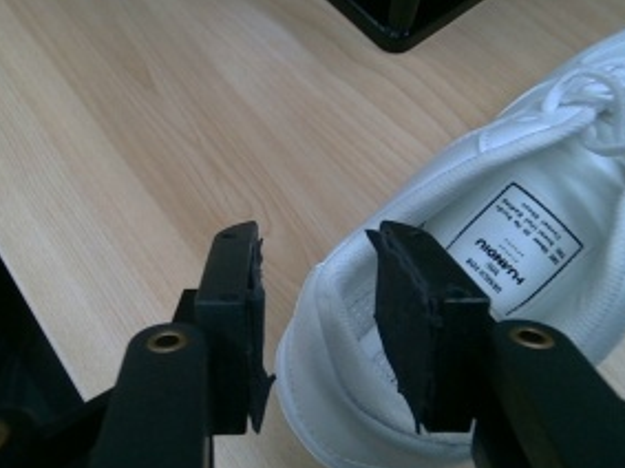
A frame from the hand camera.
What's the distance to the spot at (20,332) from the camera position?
0.301 m.
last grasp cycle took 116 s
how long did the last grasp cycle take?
116 s
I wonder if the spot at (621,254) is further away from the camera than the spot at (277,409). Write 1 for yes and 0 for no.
0
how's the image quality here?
a bit soft and low-res
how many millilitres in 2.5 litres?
2500 ml
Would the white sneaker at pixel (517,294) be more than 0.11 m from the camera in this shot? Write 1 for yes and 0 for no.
1
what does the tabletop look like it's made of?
light wood or wood laminate
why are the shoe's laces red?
they're not, they're white
